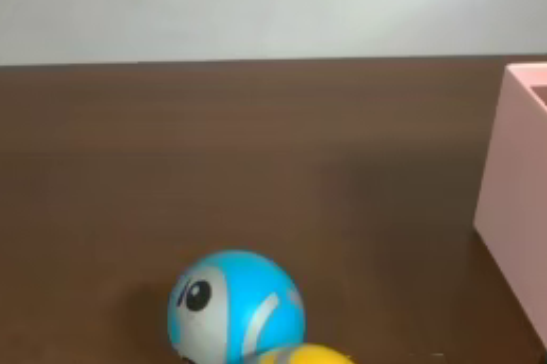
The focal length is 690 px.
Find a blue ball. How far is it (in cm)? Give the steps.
Position in the image: (236, 307)
Opposite edges: (176, 348), (287, 278)
Size in the image = √((287 - 176)² + (348 - 278)²) = 131 px
True size ≈ 5.5 cm
Depth = focal length · true size / size in the image = 690 · 5.5 / 131 = 29.0 cm
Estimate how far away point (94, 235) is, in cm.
40.9
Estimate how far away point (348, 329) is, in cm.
33.6
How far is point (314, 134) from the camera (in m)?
0.51
